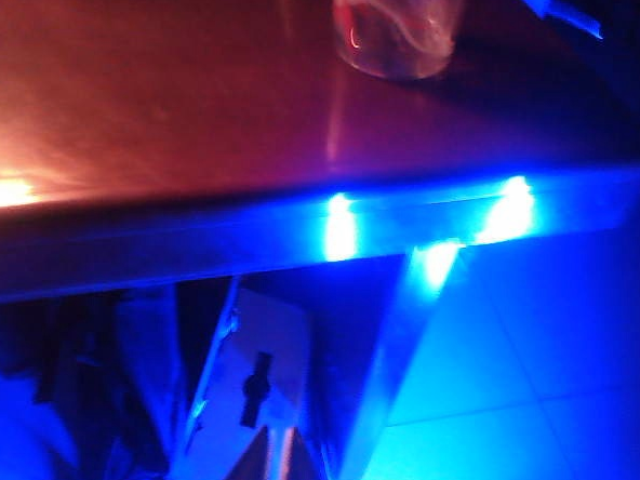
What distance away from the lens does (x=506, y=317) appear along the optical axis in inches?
50.35

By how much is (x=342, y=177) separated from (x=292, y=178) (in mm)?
24

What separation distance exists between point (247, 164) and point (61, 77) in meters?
0.12

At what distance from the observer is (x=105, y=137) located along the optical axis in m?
0.24

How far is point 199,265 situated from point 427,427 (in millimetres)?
989

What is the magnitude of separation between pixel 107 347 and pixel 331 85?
0.50 meters

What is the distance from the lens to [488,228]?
10.47 inches

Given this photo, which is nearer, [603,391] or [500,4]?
[500,4]

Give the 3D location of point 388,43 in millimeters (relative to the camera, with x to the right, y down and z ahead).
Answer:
(39, -113, 282)

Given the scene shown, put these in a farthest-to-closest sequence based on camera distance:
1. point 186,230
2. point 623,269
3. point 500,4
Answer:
point 623,269 → point 500,4 → point 186,230

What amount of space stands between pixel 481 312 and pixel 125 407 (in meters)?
0.94

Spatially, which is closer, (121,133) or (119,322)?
(121,133)

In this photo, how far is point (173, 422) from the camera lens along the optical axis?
59.9cm

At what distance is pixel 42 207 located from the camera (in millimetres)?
217

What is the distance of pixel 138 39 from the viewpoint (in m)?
0.30

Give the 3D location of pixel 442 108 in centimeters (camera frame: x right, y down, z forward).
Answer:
(6.9, -7.4, 27.6)

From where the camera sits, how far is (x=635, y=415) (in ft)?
3.71

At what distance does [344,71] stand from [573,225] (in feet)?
0.53

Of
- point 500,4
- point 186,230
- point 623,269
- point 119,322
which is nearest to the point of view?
point 186,230

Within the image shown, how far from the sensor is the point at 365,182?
0.780ft

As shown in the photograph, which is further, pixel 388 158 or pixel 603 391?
pixel 603 391

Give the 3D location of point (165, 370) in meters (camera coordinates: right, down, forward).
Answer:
(-0.192, 0.162, 0.618)

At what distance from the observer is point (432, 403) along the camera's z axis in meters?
1.13
